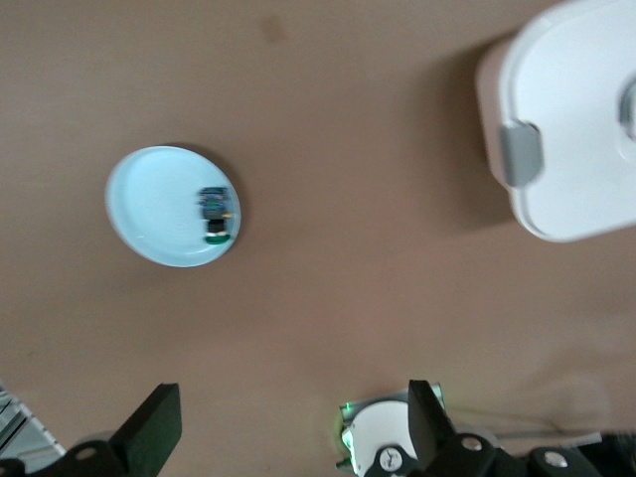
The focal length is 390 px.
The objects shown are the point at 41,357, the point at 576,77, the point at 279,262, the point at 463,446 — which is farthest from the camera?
the point at 41,357

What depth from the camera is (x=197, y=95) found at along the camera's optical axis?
50.5 cm

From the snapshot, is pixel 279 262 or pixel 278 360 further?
pixel 278 360

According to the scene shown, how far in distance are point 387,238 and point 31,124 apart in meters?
0.52

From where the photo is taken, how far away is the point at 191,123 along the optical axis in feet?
1.71

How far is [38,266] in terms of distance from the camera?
611 mm

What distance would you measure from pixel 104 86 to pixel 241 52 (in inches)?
7.39

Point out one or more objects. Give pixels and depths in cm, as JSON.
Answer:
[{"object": "light blue plate", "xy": [150, 204], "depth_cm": 56.5}]

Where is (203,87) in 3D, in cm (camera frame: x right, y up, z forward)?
(-15.4, 20.3, 50.1)

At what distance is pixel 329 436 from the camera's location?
30.54 inches

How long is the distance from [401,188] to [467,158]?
0.10 metres

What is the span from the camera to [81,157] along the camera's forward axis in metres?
0.54

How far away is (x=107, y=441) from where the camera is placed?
0.372ft

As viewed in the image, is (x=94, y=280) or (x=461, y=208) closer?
(x=461, y=208)

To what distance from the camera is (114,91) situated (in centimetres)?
50.3

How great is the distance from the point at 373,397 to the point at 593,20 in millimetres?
646

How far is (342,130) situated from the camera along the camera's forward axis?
20.63 inches

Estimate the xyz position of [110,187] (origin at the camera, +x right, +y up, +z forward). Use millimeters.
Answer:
(-294, 78, 536)
